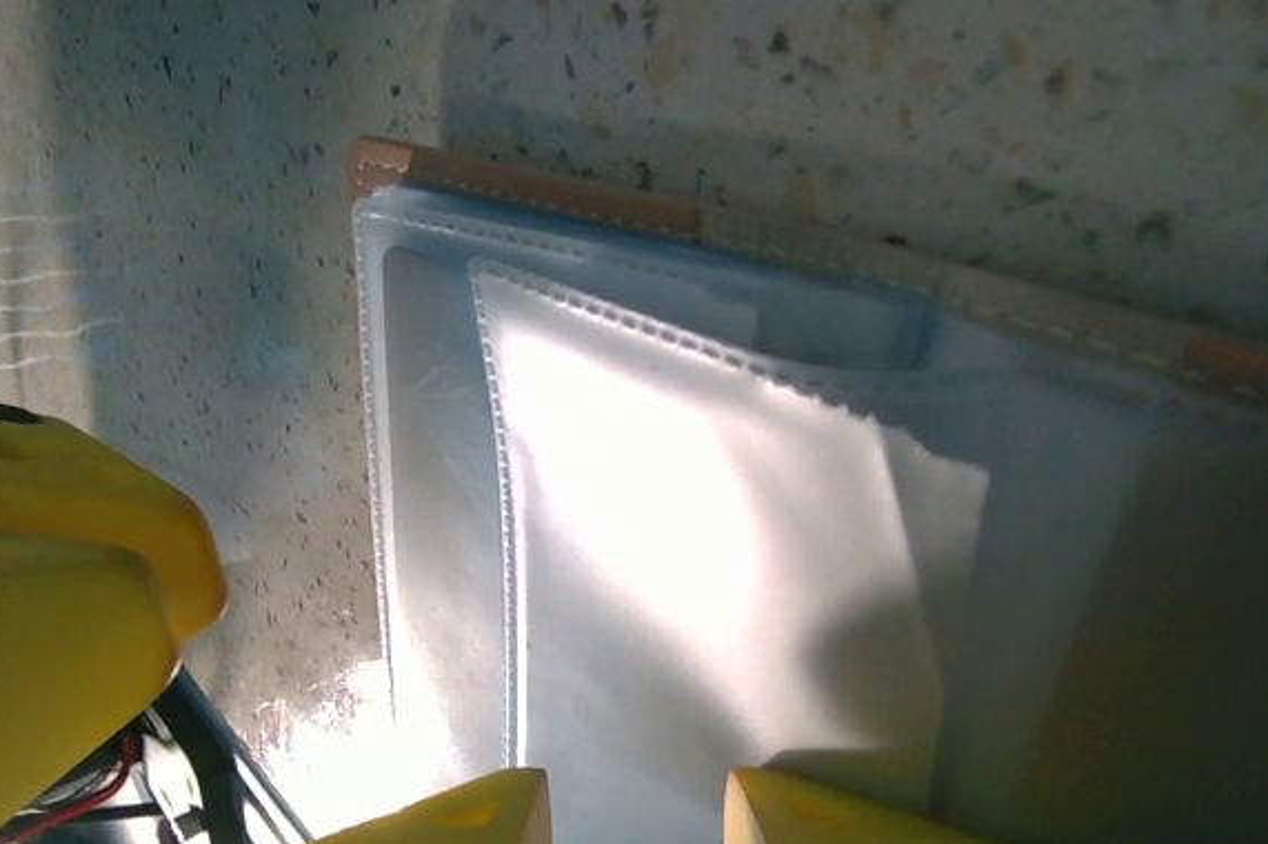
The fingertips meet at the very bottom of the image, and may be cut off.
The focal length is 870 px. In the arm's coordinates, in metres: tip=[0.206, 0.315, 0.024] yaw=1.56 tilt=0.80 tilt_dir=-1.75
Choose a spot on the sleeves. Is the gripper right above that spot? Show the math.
Sleeves: pixel (691, 547)
Spot straight below the gripper: (696, 773)
Offset right in the picture ≈ 0.000 m
Offset up in the picture ≈ 0.028 m
Picture right, in the arm's axes = (cos(yaw), sin(yaw)) = (cos(1.56), sin(1.56)) = (0.011, 1.000)
Picture up, in the arm's axes = (-sin(yaw), cos(yaw)) = (-1.000, 0.011)
Move = offset right × picture right + offset up × picture up = 0.000 × (0.011, 1.000) + 0.028 × (-1.000, 0.011) = (-0.028, 0.000) m
Goal = tip + move = (0.206, 0.315) + (-0.028, 0.000) = (0.178, 0.315) m
Distance to move = √((-0.028)² + 0.000²) = 0.028 m
Lined up (within 0.02 m)? 0.028 ≥ 0.02, so no
